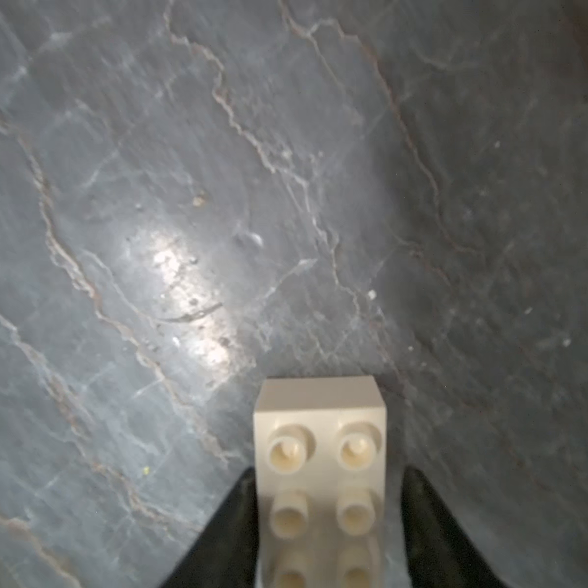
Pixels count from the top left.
> teleop check: sideways distance from claw to the white oblong brick at (320, 447)?
Left 0.4 centimeters.
> I'd like to know the vertical offset, gripper frame, from my fingers' line to the white oblong brick at (320, 447).
Up 2.4 centimeters.
